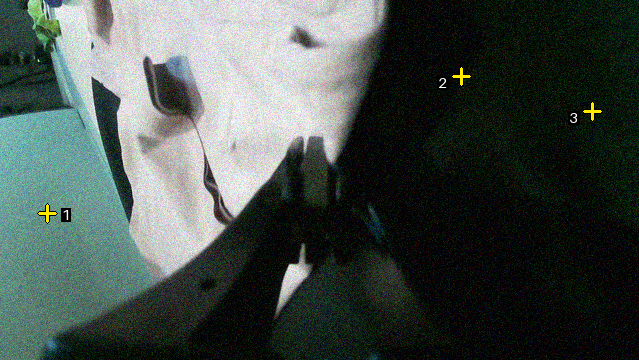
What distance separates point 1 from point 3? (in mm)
1060 millimeters
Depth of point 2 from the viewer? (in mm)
81 millimeters
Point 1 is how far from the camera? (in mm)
771 millimeters
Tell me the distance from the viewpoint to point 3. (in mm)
62 millimeters
